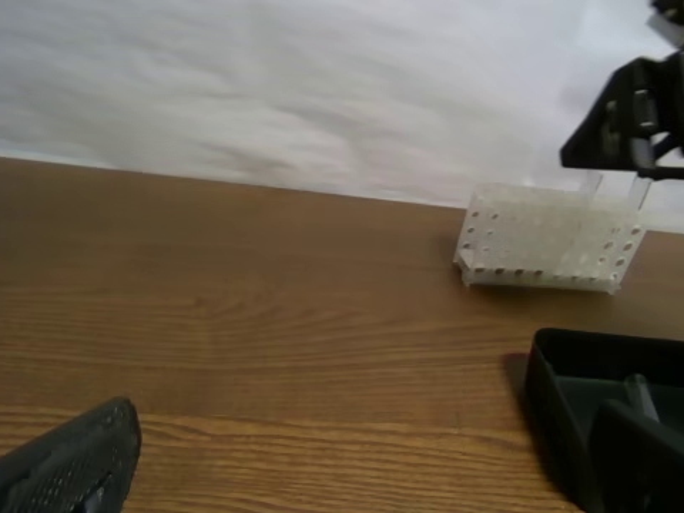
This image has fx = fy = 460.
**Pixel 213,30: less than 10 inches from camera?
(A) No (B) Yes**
A

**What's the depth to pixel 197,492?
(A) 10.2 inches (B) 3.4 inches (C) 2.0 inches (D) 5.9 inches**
A

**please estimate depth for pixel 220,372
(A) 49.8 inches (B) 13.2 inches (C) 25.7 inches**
B

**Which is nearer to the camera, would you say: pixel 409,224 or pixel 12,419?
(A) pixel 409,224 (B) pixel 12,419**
B

